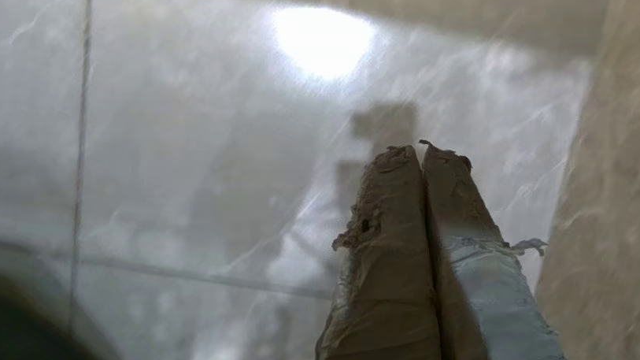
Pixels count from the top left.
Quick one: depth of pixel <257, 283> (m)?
roughly 0.593m
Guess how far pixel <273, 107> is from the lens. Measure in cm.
roughly 55.3cm
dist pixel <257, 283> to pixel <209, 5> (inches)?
roughly 12.1in
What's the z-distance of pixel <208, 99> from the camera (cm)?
roughly 55.5cm
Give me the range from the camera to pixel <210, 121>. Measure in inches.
roughly 22.0in
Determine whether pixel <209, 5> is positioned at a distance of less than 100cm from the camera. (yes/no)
yes
